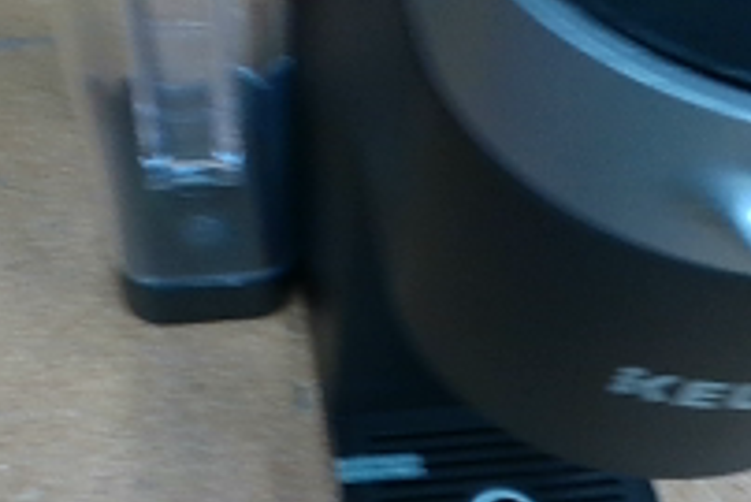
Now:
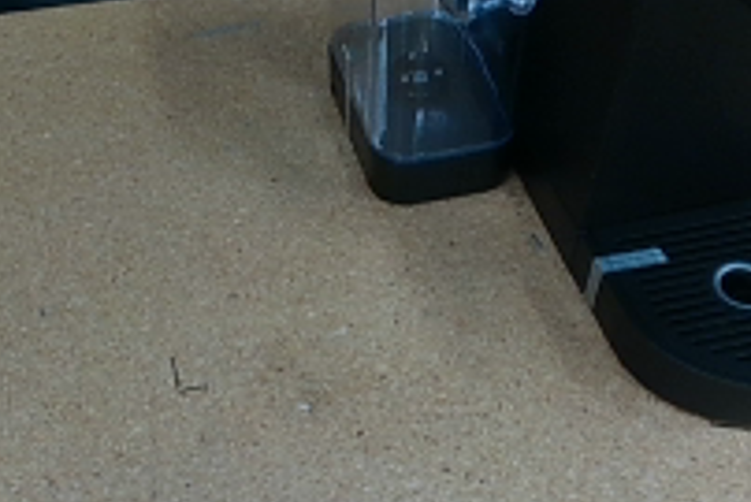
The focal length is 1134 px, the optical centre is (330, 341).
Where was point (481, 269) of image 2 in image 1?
[224, 429]
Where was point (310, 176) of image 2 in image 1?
[56, 268]
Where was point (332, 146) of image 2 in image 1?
[93, 228]
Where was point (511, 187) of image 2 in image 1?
[290, 316]
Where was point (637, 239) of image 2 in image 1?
[396, 438]
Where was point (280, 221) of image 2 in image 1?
[2, 327]
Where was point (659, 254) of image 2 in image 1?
[416, 464]
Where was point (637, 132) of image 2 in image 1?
[391, 334]
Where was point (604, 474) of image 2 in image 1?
out of view
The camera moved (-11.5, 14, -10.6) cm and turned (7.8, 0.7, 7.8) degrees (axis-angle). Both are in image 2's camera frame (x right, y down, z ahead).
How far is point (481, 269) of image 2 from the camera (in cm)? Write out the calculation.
In image 1: (224, 429)
Lens distortion: small
With the camera's turn undone = (224, 429) rotated by (-7.8, -0.7, -7.8) degrees = (232, 602)
Disparity in y = 602 - 269 = 333 px
Pixels from centre = 602 - 341 = 261 px
Depth = (focal length * move down - pixels from centre * move ahead) / disparity = (1134 * 14 - 261 * (-10.6)) / 333 = (15876 - (-2766.6)) / 333 = 18642.6 / 333 = 56.0 cm
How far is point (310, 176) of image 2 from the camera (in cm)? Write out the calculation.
In image 1: (56, 268)
Lens distortion: small
With the camera's turn undone = (56, 268) rotated by (-7.8, -0.7, -7.8) degrees = (44, 461)
Disparity in y = 461 - 176 = 285 px
Pixels from centre = 461 - 341 = 120 px
Depth = (focal length * move down - pixels from centre * move ahead) / disparity = (1134 * 14 - 120 * (-10.6)) / 285 = (15876 - (-1272)) / 285 = 17148 / 285 = 60.2 cm
